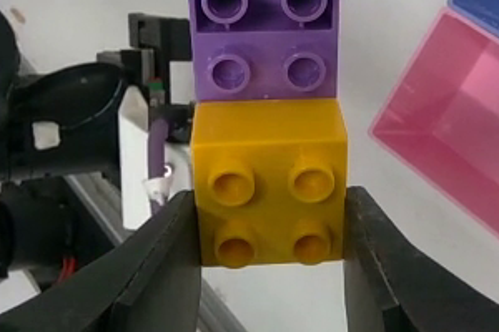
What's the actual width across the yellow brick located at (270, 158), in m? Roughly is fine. approx. 0.03 meters
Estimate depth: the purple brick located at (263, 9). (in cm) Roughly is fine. approx. 14 centimeters
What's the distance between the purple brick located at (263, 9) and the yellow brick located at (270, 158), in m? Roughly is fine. approx. 0.03 meters
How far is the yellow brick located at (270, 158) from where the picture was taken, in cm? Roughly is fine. approx. 13 centimeters
